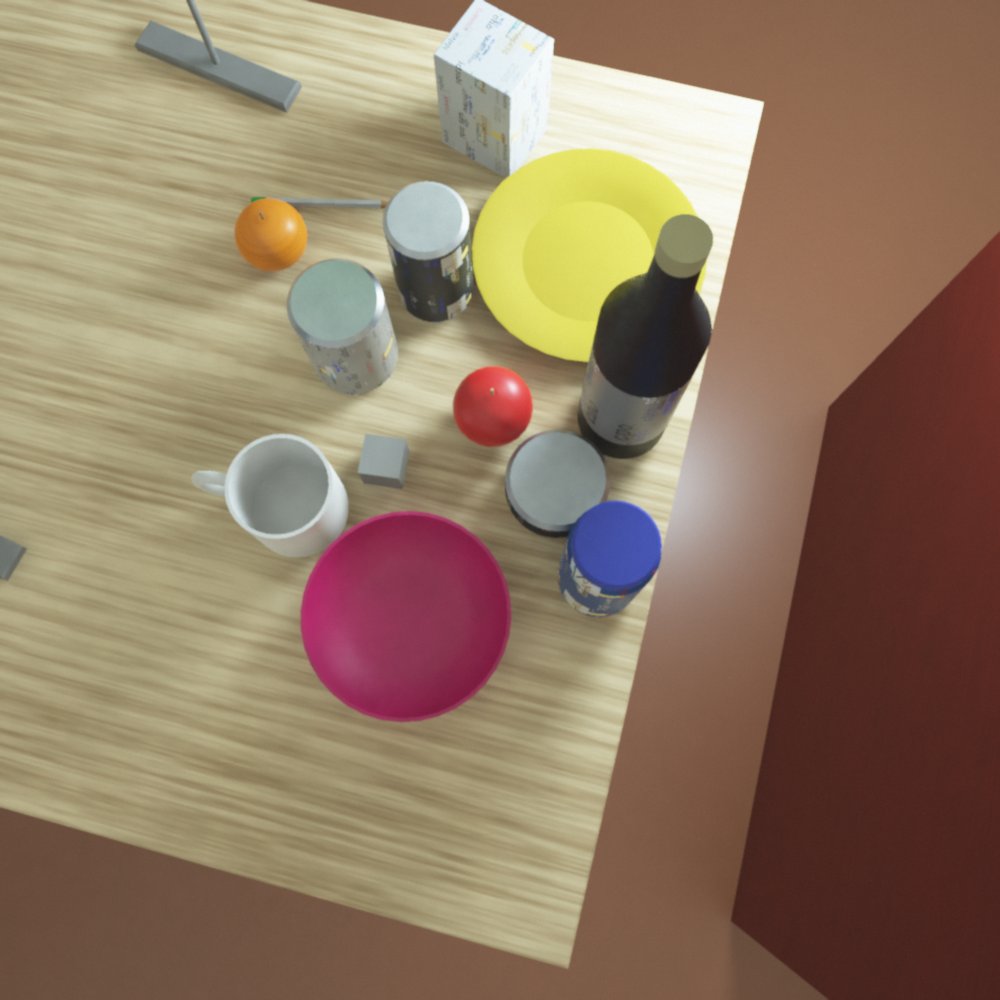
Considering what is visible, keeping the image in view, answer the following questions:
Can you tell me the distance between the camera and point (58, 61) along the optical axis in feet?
2.984

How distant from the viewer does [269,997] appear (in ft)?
4.367

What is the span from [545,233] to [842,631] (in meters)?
0.640

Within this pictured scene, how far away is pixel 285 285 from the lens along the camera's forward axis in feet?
2.798

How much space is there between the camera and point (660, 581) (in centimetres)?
146.9

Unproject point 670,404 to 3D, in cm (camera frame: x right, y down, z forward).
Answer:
(12.3, -6.9, 69.6)

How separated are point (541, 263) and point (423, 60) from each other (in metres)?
0.239

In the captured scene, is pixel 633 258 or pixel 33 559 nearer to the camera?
pixel 33 559

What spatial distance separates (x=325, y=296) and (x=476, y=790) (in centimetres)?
39.7

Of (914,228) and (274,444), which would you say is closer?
(274,444)

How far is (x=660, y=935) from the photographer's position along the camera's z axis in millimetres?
1348

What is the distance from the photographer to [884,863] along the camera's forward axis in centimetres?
89.4

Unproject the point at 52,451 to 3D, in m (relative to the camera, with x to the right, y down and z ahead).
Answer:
(-0.380, -0.041, 0.817)

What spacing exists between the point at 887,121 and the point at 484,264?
1157 mm

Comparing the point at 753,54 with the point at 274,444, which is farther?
the point at 753,54

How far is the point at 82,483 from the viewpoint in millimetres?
810

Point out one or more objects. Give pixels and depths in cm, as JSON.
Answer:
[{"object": "can", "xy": [343, 325], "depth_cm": 72.4}, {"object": "mug", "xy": [282, 494], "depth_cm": 80.2}]

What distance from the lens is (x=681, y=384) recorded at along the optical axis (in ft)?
2.165
